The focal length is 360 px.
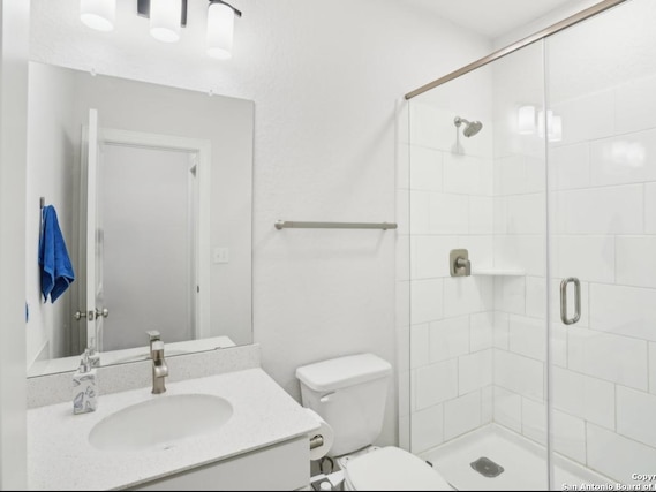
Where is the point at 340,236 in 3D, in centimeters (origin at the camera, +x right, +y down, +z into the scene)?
(6, -4, 156)

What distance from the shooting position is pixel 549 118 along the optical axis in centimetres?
129

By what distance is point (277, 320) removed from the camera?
1436 millimetres

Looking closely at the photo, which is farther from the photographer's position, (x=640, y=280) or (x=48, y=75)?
(x=640, y=280)

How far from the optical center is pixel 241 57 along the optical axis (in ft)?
4.45

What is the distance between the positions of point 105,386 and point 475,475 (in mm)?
1073

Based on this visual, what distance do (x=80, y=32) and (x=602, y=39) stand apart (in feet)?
5.62

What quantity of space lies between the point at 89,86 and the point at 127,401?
98 centimetres

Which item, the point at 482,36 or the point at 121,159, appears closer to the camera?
the point at 121,159

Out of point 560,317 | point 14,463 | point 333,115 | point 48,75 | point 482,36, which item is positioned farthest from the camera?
point 482,36

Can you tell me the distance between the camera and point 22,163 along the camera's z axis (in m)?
0.59

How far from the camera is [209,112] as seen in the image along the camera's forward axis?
4.28 ft

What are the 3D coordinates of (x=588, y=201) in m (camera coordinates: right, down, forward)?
(0.95, -0.16, 1.31)

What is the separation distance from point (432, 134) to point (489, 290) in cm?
67

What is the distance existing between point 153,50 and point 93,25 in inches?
6.8

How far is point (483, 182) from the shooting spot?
4.37 feet

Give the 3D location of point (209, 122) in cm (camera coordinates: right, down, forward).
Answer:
(-43, -45, 131)

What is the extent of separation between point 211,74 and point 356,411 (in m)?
1.38

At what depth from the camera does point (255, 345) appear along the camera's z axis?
1.37 meters

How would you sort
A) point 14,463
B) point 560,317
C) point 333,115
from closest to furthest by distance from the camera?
point 14,463 → point 560,317 → point 333,115

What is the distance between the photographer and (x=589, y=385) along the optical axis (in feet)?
4.56

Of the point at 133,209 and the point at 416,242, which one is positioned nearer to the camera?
the point at 133,209

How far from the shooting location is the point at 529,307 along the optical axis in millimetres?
1301
